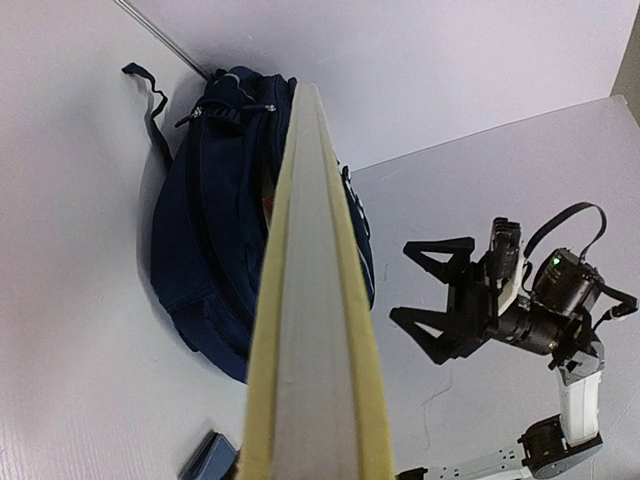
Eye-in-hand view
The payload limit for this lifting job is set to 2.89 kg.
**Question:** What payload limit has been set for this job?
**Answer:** The payload limit is set to 2.89 kg.

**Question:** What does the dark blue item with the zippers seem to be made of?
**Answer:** It seems to be made of woven fabric.

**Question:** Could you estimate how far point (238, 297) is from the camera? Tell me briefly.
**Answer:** Point (238, 297) is at a depth of 29.1 cm.

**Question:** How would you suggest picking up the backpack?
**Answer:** Grip its top handle and lift slowly.

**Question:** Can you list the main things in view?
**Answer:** Backpack, robot arm, pale yellow-edged bar, small dark blue item

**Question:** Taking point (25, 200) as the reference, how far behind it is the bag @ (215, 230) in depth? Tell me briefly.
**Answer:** Compared with point (25, 200), the bag @ (215, 230) is farther from the lens by 9.5 cm.

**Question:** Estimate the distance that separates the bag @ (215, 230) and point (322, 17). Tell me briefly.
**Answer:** Taking depth into account, the bag @ (215, 230) and point (322, 17) are 40.4 cm apart.

